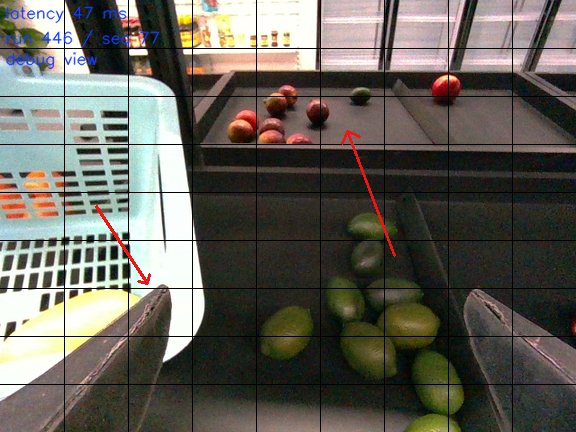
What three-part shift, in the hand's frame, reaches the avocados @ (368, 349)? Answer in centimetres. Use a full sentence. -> To bring the fingertips to the avocados @ (368, 349), the gripper must move 9.8 centimetres right, 31.7 centimetres down and 25.0 centimetres forward.
